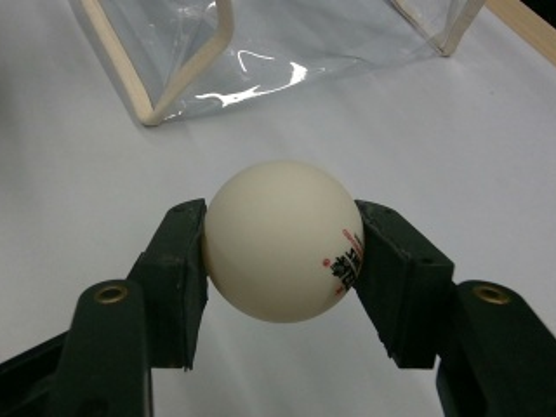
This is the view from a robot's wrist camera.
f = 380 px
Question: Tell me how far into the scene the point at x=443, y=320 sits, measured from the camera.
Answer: approx. 0.068m

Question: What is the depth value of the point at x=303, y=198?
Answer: approx. 0.073m

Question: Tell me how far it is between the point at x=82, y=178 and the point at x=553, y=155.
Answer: approx. 0.297m

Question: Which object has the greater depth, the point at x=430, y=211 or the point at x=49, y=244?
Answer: the point at x=430, y=211

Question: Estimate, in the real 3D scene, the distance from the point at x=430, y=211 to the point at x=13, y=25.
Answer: approx. 0.281m

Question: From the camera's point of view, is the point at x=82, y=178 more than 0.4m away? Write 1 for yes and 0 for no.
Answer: 0

